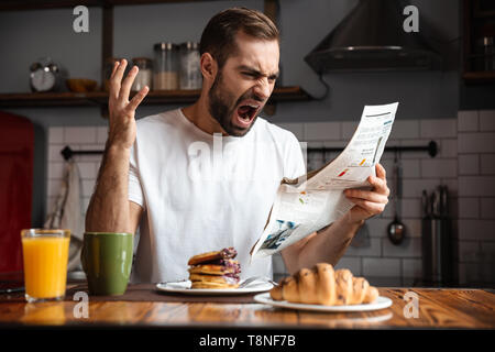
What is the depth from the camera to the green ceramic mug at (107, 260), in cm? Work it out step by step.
Edges: (107, 232), (107, 295)
Actual span parallel to the image plane ≈ 12.0 cm
Span in the image = 295 - 232 = 63 px
Focal length ≈ 620 px
Depth = focal length * actual span / span in the image = 620 * 12.0 / 63 = 118.1 cm
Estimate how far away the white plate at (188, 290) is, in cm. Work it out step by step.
Edges: (155, 287), (273, 287)
Actual span parallel to the image plane ≈ 22.4 cm
Span in the image = 273 - 155 = 118 px
Depth = focal length * actual span / span in the image = 620 * 22.4 / 118 = 117.7 cm
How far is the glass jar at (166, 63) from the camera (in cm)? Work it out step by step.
Edges: (165, 42), (165, 90)
Actual span parallel to the image plane ≈ 24.5 cm
Span in the image = 90 - 42 = 48 px
Depth = focal length * actual span / span in the image = 620 * 24.5 / 48 = 316.5 cm
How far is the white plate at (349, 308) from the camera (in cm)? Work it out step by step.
Edges: (255, 301), (392, 305)
Actual span parallel to the image plane ≈ 20.9 cm
Span in the image = sqrt((392 - 255)^2 + (305 - 301)^2) = 137 px
Depth = focal length * actual span / span in the image = 620 * 20.9 / 137 = 94.6 cm
